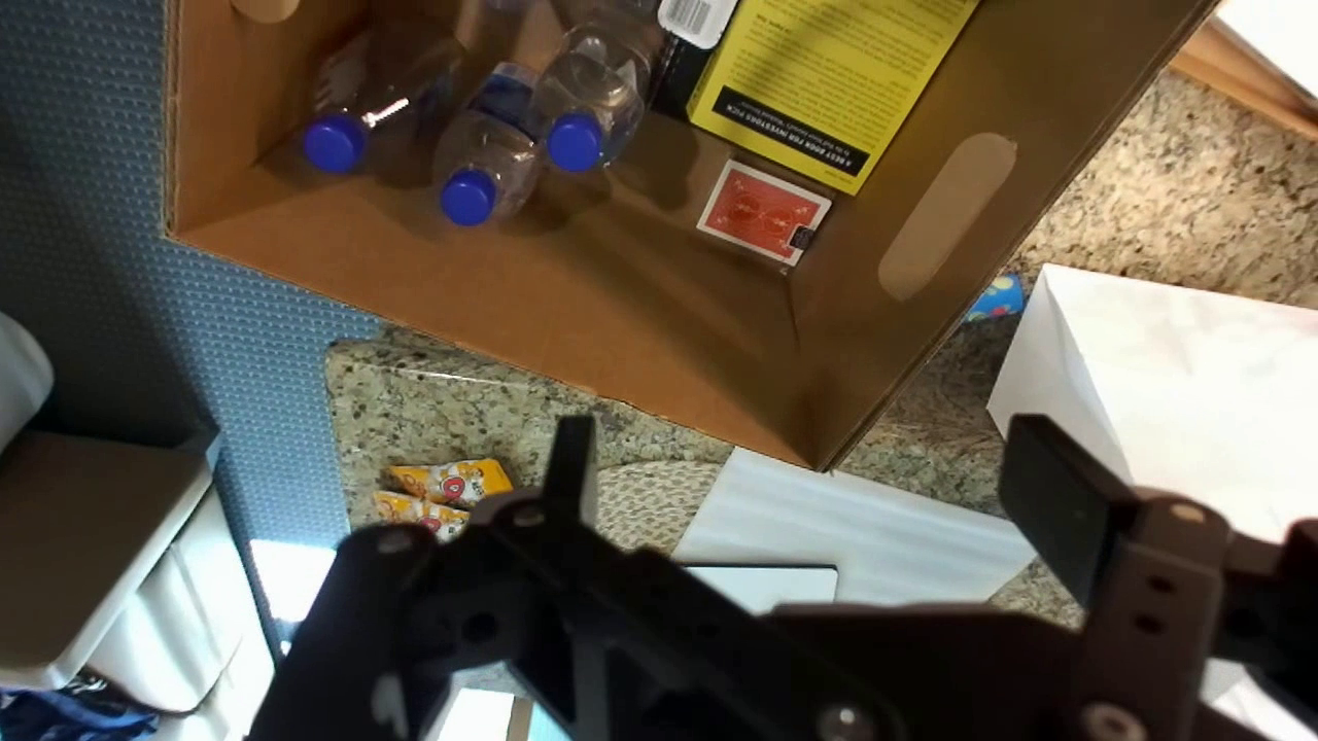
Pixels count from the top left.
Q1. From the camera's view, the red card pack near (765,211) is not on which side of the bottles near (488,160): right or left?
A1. left

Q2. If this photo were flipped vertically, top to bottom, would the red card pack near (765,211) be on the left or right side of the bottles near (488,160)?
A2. right

